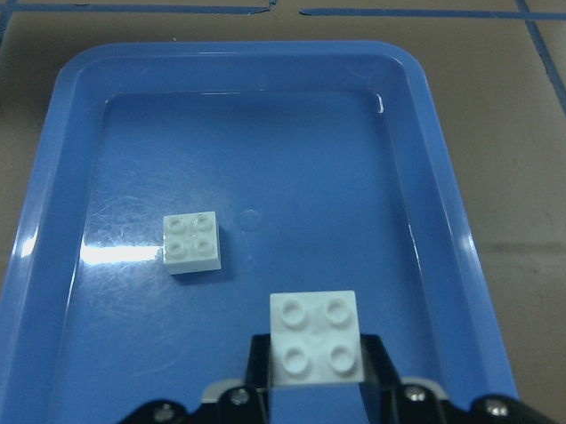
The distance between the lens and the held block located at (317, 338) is fifteen centimetres.
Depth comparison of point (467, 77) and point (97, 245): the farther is point (467, 77).
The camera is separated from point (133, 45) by thirty-one centimetres.
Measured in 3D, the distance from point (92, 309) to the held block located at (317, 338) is sixteen centimetres.
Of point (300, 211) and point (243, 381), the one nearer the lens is point (243, 381).
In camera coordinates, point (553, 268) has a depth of twenty-seven centimetres.
